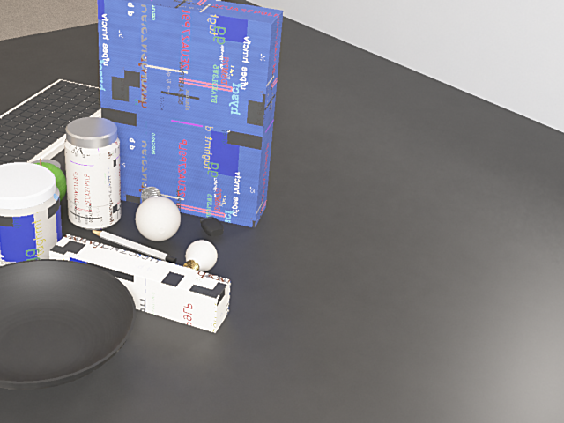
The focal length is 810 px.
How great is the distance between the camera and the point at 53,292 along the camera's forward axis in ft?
2.82

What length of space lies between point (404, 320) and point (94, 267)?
0.34m

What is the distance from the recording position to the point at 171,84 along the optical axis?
0.96m

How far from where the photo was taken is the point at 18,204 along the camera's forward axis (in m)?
0.84

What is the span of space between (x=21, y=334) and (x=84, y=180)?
216 mm

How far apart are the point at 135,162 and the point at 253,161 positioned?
15.8 centimetres

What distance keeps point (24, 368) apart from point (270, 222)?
1.270ft

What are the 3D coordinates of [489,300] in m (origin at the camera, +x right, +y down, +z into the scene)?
(0.239, 0.102, 0.945)

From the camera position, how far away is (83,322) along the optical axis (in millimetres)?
838

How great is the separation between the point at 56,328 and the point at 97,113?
50.9 cm

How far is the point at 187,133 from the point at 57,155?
26.5cm

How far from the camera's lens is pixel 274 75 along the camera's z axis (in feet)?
3.16

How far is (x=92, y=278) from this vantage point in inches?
33.79

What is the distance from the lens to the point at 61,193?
101.3 centimetres

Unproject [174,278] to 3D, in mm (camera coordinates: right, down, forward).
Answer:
(-114, 71, 849)

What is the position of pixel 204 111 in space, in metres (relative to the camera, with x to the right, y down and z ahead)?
(-0.092, -0.120, 0.968)

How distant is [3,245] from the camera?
0.86 metres

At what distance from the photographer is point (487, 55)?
1.43m
